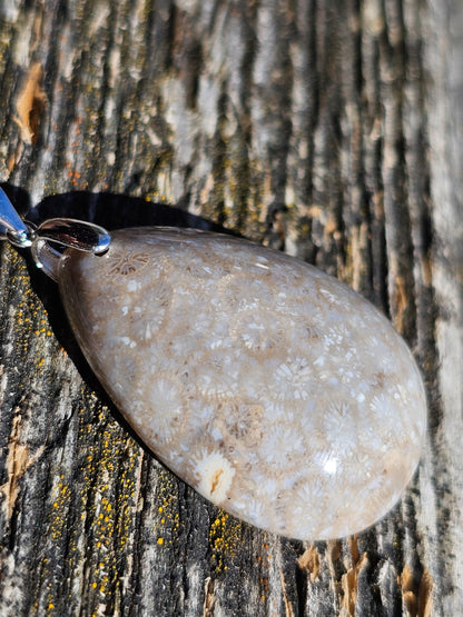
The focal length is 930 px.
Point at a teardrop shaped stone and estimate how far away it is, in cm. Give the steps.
Position in the image: (253, 375)
Opposite edges: (69, 251), (403, 485)
Size in the image = √((403 − 69)² + (485 − 251)²) = 408 px
Actual size ≈ 3.9 cm
Distance from the camera = focal length × actual size / size in the image = 930 × 3.9 / 408 = 8.9 cm
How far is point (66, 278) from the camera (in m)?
0.09
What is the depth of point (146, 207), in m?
0.11
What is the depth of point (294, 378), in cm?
8.8
